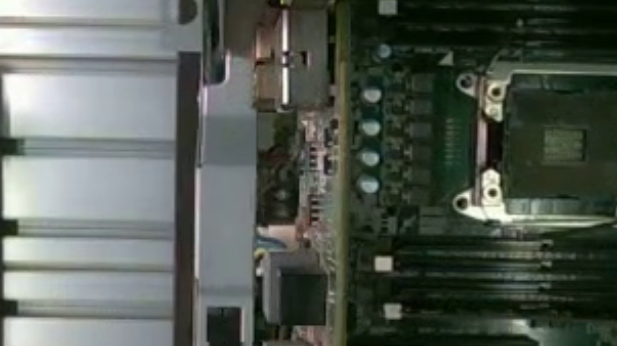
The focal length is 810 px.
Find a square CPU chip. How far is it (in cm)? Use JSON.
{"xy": [566, 121], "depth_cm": 37.1}
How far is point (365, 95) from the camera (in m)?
0.365
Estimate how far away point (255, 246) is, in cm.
22.9
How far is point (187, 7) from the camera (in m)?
0.238
